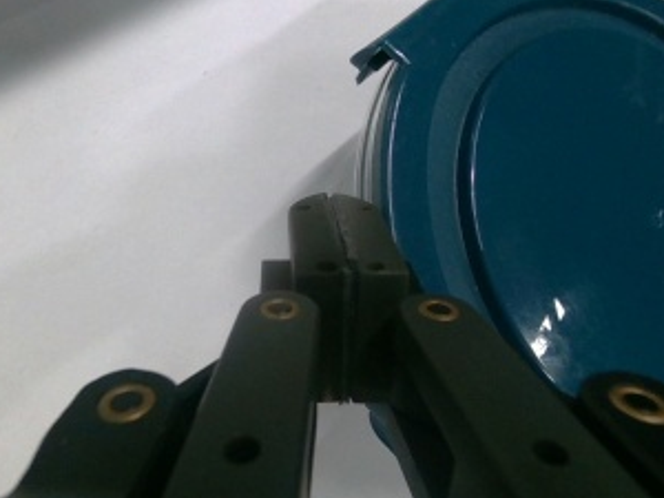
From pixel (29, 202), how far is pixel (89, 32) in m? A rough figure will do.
0.06m
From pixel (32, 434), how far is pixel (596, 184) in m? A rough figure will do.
0.15m
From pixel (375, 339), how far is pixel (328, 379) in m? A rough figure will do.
0.01m
